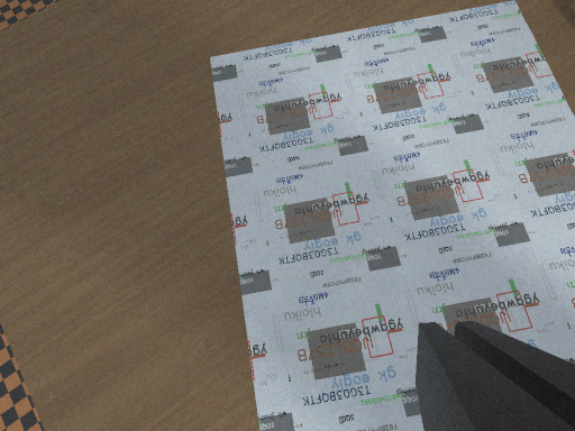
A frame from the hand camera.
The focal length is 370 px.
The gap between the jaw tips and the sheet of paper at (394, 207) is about 11.8 cm.
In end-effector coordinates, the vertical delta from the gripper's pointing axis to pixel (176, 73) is 9.8 cm up.
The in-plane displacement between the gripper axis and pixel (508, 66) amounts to 10.2 cm to the right and 10.0 cm up.
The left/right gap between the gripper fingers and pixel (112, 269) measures 13.6 cm to the left.
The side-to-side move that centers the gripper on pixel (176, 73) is 11.0 cm to the left.
